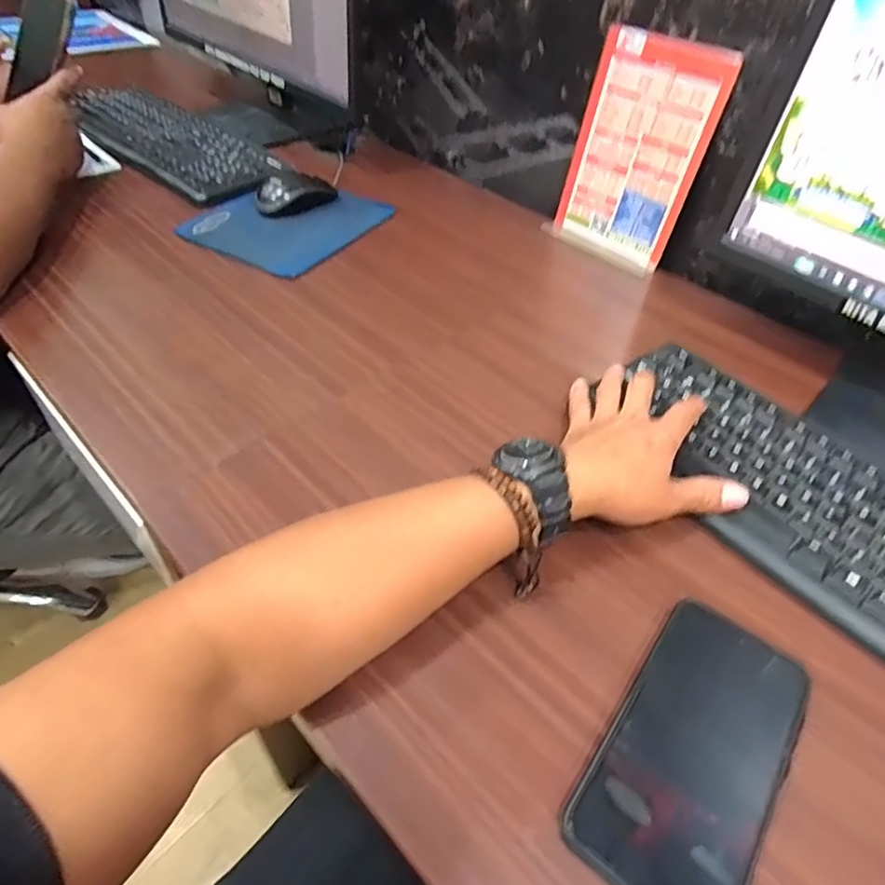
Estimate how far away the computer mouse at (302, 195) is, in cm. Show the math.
Edge pixels: (257, 209), (334, 187)
True size ≈ 9.8 cm
Size in pixels = sqrt((334 - 257)^2 + (209 - 187)^2) = 80 px
Focal length ≈ 560 px
Distance from the camera = focal length * true size / size in pixels = 560 * 9.8 / 80 = 68.6 cm
